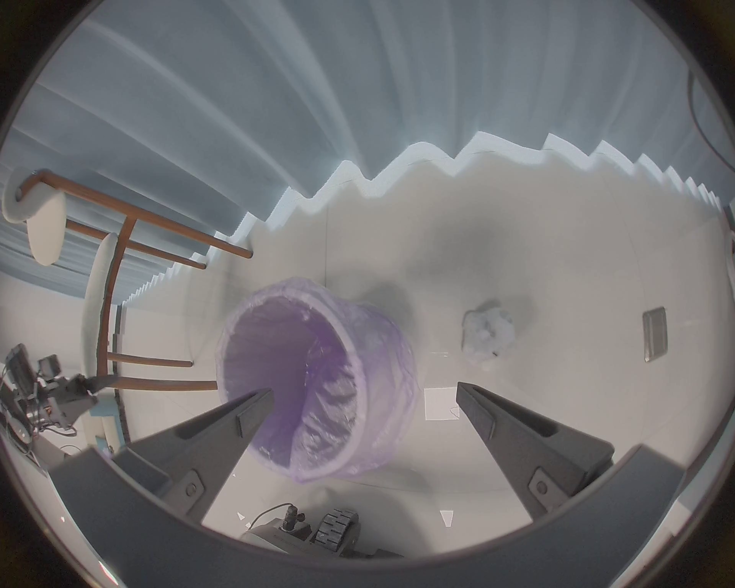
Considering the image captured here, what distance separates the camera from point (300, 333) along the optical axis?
30.1cm

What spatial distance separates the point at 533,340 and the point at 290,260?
24.52 inches

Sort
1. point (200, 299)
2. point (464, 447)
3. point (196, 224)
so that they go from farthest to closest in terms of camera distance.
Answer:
point (200, 299), point (196, 224), point (464, 447)

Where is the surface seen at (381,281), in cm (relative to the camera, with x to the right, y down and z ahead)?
(3.5, -2.8, 43.9)

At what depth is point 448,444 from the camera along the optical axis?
1.047ft

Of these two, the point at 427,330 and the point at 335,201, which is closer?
the point at 427,330

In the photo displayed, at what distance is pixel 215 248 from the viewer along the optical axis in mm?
720

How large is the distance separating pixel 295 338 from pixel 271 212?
1.746 feet

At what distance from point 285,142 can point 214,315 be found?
0.646 metres

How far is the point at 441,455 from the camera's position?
1.040 ft

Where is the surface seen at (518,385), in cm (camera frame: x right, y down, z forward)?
(29.2, 17.5, 30.0)

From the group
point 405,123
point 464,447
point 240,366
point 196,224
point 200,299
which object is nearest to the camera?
point 240,366

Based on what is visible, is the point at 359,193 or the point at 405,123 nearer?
the point at 405,123

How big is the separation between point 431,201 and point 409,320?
11.25 inches

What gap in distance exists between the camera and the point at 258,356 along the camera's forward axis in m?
0.276

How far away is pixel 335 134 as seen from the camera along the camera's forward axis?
0.395 metres

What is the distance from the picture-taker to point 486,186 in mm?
395

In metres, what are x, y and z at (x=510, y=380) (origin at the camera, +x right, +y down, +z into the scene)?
(0.276, 0.165, 0.308)

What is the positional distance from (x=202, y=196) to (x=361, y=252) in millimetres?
556

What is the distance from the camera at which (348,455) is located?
15.6cm

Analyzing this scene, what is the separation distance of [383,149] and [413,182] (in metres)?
0.112

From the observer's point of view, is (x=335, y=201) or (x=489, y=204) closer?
(x=489, y=204)

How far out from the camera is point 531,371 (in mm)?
296
